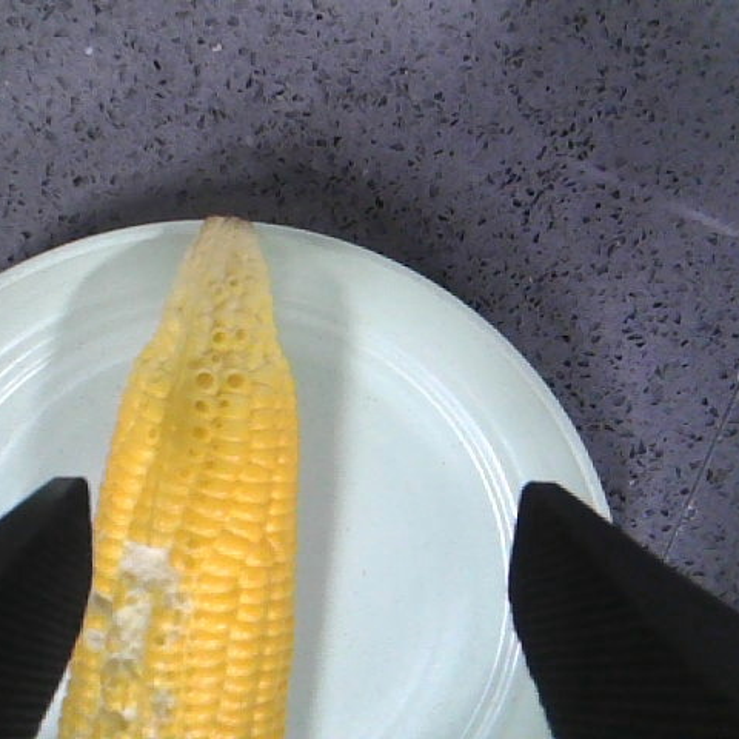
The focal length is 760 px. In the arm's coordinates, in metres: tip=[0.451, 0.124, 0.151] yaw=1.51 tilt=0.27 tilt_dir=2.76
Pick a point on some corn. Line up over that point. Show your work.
Corn: at (210, 464)
Spot straight below the gripper: (295, 479)
Error right in the picture ≈ -0.016 m
Error up in the picture ≈ 0.003 m
Picture right, in the arm's axes = (cos(yaw), sin(yaw)) = (cos(1.51), sin(1.51)) = (0.061, 0.998)
Picture up, in the arm's axes = (-sin(yaw), cos(yaw)) = (-0.998, 0.061)
Move = error right * picture right + error up * picture up = -0.016 * (0.061, 0.998) + 0.003 * (-0.998, 0.061) = (-0.004, -0.016) m
Target = tip + move = (0.451, 0.124) + (-0.004, -0.016) = (0.447, 0.108) m
Distance to move = sqrt((-0.004)^2 + (-0.016)^2) = 0.016 m
Already lined up (within 0.02 m)? 0.016 < 0.02, so yes
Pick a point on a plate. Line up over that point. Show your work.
Plate: at (433, 464)
Spot straight below the gripper: (295, 479)
Error right in the picture ≈ 0.037 m
Error up in the picture ≈ -0.007 m
Picture right, in the arm's axes = (cos(yaw), sin(yaw)) = (cos(1.51), sin(1.51)) = (0.061, 0.998)
Picture up, in the arm's axes = (-sin(yaw), cos(yaw)) = (-0.998, 0.061)
Move = error right * picture right + error up * picture up = 0.037 * (0.061, 0.998) + (-0.007) * (-0.998, 0.061) = (0.009, 0.036) m
Target = tip + move = (0.451, 0.124) + (0.009, 0.036) = (0.460, 0.160) m
Distance to move = sqrt(0.009^2 + 0.036^2) = 0.037 m
Already lined up (within 0.02 m)? 0.037 >= 0.02, so no
